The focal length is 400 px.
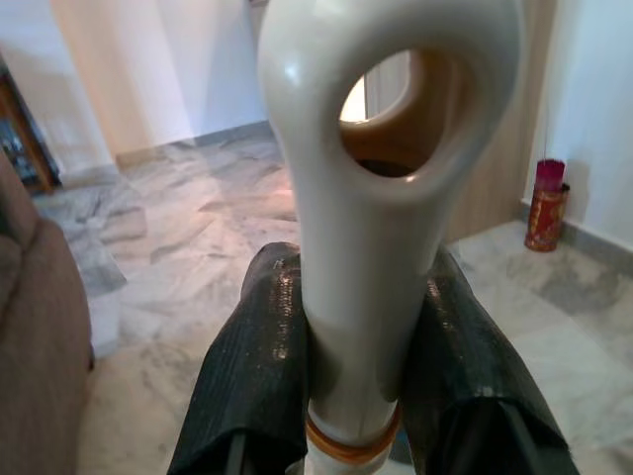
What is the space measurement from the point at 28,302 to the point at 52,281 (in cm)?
7.7

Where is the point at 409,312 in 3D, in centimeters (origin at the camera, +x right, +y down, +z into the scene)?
(1.4, 1.2, 6.3)

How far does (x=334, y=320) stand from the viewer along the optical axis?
63mm

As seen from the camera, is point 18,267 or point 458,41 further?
point 18,267

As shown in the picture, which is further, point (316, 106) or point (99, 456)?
point (99, 456)

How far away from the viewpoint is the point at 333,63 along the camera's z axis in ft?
0.197

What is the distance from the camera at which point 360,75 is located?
0.063 meters

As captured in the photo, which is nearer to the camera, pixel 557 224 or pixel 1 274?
pixel 1 274

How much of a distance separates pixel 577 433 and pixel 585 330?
301mm

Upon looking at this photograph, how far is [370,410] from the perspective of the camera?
0.079 metres

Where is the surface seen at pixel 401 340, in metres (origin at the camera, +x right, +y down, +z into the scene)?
(0.013, 0.018, 0.067)

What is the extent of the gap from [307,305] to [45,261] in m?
1.034

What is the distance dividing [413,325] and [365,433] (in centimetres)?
3.3

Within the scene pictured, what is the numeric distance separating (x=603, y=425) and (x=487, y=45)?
42.22 inches

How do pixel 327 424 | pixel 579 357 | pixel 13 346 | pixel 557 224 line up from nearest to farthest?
pixel 327 424, pixel 13 346, pixel 579 357, pixel 557 224

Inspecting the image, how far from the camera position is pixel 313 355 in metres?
0.070

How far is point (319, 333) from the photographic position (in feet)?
0.217

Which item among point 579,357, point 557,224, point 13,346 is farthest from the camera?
point 557,224

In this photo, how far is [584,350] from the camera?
3.245 ft

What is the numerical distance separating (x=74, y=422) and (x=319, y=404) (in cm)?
99.6

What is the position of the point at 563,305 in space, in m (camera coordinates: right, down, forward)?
(0.689, 0.199, 1.131)

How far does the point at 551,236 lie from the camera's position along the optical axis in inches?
51.78

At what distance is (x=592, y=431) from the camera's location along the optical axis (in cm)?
84.6
